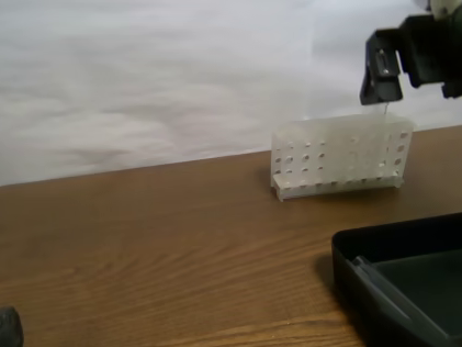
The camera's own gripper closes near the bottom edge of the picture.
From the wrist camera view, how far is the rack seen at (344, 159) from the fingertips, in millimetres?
About 438 mm straight-line.
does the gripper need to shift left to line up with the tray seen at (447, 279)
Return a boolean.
false
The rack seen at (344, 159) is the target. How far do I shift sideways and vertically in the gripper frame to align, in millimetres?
It's 179 mm right and 92 mm down.
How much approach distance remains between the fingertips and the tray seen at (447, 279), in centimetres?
About 21.5 cm.
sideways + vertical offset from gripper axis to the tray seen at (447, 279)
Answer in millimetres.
You'd move 234 mm right and 148 mm down.
